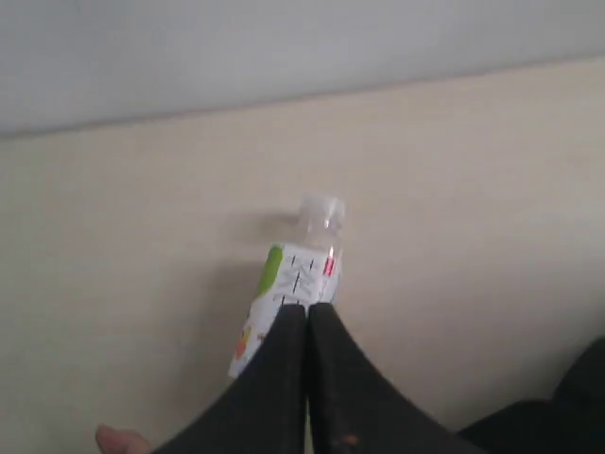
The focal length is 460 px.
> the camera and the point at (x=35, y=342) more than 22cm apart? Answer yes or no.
yes
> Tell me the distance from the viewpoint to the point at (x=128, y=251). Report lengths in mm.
481
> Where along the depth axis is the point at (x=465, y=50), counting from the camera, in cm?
47.7
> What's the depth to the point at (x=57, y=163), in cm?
54.4
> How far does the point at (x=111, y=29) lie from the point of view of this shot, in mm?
412
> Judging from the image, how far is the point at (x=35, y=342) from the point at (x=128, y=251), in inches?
4.6
